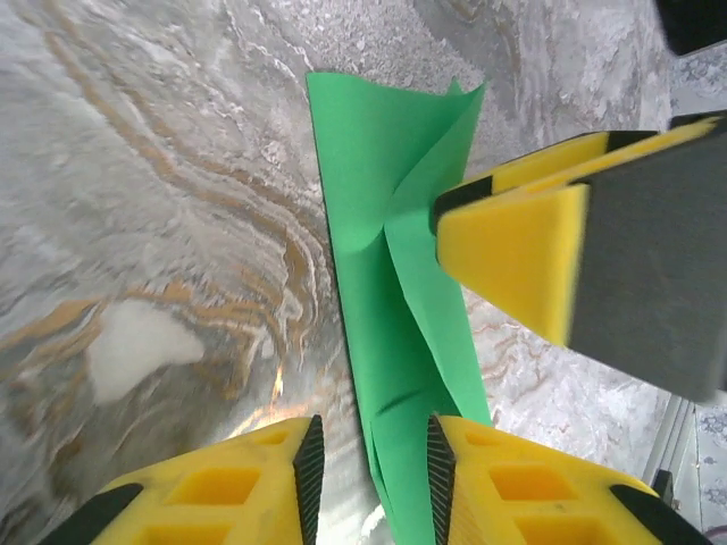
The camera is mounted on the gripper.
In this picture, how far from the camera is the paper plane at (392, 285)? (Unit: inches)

About 5.5 in.

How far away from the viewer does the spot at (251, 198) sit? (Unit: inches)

I'd say 4.1 in.

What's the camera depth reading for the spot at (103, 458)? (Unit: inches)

3.2 in from the camera.

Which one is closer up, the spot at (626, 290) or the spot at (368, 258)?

Looks like the spot at (626, 290).

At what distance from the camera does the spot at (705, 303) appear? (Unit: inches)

Depth: 3.5 in.

